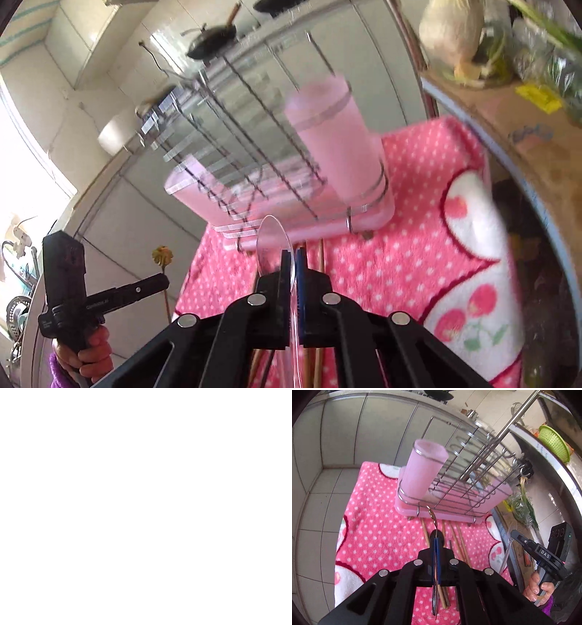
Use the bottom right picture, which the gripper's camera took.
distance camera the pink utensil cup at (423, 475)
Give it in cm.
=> 18.1 centimeters
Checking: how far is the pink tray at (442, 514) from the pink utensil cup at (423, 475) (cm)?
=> 12.1 centimeters
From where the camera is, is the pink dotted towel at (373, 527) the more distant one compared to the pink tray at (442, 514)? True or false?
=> False
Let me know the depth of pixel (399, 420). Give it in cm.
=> 58.0 centimeters
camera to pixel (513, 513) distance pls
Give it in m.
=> 0.510 meters
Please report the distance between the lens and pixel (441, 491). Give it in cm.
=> 30.7 centimeters
